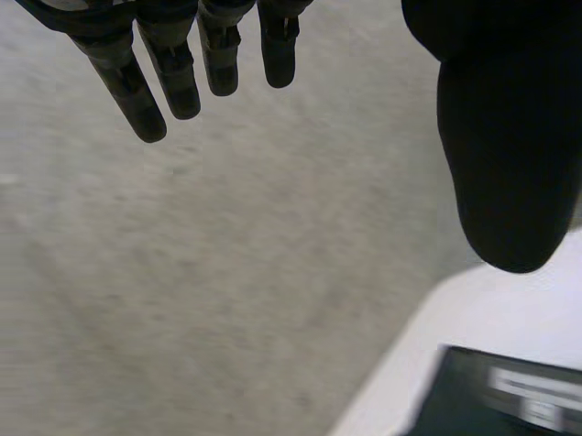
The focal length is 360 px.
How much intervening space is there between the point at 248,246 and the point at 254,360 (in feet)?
0.704

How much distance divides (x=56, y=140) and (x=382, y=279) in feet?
2.357

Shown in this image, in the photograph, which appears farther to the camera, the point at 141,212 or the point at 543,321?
the point at 141,212

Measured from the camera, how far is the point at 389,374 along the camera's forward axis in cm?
66.6

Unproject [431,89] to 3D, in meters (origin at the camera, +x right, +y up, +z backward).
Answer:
(0.469, 0.432, -1.202)

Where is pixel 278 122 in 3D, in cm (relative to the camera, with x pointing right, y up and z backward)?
(-3.2, 23.6, -88.7)

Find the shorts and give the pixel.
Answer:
(510,401)

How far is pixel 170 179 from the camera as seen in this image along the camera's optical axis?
28.22 inches

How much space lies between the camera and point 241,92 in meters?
0.879

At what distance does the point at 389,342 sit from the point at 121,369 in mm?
511

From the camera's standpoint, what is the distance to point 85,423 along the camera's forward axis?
0.505m

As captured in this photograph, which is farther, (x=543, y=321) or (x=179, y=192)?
(x=179, y=192)

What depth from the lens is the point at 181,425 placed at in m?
0.549

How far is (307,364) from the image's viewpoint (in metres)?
0.666

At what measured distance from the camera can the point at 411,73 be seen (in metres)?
1.186

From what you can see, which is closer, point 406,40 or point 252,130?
point 252,130

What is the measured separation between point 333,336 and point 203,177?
418mm

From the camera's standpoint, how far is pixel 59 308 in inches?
21.74
